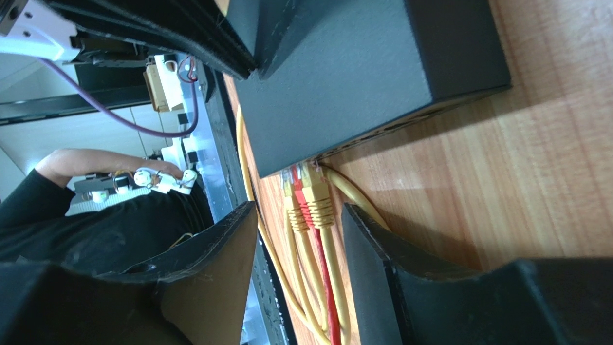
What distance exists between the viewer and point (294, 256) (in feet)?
0.834

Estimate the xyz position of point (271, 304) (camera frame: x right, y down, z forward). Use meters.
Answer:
(-0.046, 0.172, 0.407)

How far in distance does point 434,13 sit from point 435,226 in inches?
2.68

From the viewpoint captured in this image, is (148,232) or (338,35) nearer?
(338,35)

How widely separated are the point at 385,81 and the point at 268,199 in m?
0.240

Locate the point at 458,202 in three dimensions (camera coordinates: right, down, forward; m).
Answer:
(0.046, 0.009, 0.096)

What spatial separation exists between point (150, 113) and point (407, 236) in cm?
443.3

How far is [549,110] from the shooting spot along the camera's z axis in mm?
67

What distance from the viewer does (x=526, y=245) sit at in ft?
0.260

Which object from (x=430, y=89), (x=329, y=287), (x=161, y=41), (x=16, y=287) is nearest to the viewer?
(x=16, y=287)

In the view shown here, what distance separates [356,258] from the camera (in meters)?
0.120

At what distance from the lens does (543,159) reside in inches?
2.79

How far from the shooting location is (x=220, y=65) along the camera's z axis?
0.486 ft

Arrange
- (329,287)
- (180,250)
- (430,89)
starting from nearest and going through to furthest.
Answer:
(430,89)
(180,250)
(329,287)

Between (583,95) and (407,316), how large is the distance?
0.182 ft

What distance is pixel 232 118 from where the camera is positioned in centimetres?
38.4

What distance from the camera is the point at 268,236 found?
0.340m

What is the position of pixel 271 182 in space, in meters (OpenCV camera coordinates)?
(-0.031, 0.009, 0.279)

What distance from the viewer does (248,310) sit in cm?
63.3

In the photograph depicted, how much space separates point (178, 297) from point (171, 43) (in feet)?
0.426

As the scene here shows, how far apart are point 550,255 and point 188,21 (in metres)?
0.135

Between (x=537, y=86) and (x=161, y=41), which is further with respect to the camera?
(x=161, y=41)
